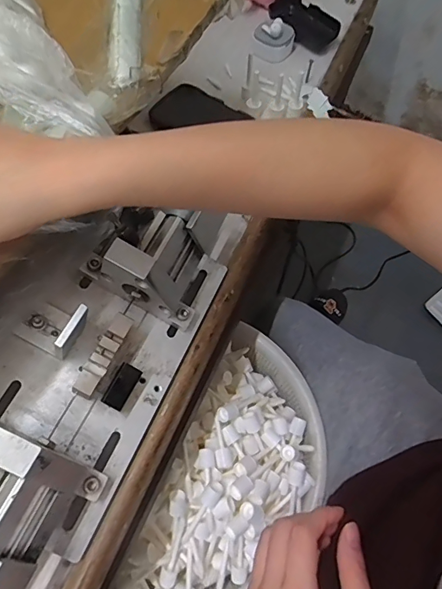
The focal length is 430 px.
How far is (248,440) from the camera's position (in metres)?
0.527

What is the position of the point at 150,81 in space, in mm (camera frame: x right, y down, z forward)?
(-59, -179, 355)

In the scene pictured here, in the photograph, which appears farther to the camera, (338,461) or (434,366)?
(434,366)

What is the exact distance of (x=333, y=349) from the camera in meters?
0.599

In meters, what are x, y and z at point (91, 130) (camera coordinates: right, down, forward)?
(-0.094, -0.120, 0.308)

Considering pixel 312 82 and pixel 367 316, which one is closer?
pixel 312 82

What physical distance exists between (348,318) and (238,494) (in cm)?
98.5

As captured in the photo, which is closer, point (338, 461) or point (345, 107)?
point (338, 461)

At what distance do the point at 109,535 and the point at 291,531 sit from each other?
0.149 meters

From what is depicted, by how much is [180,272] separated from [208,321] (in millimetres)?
67

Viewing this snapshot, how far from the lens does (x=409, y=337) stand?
4.342 feet

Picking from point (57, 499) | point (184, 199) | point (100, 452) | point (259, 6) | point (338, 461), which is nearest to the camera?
point (184, 199)

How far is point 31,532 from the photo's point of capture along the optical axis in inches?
11.19

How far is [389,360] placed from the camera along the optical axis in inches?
22.43

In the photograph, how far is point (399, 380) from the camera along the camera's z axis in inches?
20.83

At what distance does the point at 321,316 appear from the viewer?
2.230ft

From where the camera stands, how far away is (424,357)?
134.1 cm

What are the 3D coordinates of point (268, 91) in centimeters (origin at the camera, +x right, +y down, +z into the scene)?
(6.6, -28.2, 58.7)

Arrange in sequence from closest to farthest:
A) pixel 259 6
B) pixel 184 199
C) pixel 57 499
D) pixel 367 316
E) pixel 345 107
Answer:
pixel 184 199, pixel 57 499, pixel 259 6, pixel 367 316, pixel 345 107

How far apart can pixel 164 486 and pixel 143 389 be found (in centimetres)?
16.5

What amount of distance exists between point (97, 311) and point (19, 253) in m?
0.113

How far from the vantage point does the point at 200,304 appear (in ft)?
1.374

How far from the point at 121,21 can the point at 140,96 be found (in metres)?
0.084
